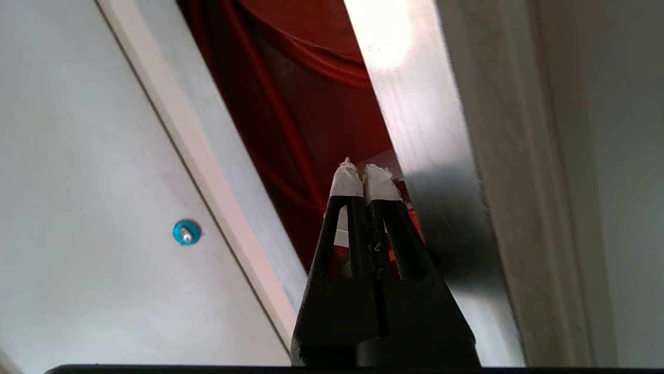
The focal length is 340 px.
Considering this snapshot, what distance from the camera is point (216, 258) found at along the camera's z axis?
2.101 feet

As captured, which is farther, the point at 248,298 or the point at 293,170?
the point at 248,298

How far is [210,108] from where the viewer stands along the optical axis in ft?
1.152

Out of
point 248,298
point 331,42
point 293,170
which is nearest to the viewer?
point 331,42

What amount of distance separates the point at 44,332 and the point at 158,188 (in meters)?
0.381

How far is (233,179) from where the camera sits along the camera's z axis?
376 millimetres

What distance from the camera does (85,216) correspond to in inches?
23.33

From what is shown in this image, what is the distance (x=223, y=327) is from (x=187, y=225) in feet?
0.754

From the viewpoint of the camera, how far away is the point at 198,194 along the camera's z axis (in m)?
0.602

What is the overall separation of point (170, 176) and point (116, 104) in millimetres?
144

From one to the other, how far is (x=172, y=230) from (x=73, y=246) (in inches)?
7.08

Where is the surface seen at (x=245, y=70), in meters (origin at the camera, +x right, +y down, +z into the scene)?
(-0.113, -0.151, 0.429)

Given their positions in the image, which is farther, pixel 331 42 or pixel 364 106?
pixel 364 106

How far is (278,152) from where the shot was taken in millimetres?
474

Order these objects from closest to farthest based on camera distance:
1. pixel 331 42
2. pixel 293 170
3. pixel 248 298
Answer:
pixel 331 42
pixel 293 170
pixel 248 298

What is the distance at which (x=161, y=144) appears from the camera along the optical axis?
57.3cm

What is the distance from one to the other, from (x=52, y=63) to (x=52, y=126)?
101 millimetres

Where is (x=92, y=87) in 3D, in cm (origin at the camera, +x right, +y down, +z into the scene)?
(-39.1, -16.4, 53.8)

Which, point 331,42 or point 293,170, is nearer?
point 331,42

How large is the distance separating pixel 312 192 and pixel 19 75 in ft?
1.638

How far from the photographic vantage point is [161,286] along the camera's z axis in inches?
25.37

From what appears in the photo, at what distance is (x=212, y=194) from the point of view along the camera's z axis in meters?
0.573

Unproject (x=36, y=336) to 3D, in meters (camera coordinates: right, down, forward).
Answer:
(-0.577, 0.288, 0.645)
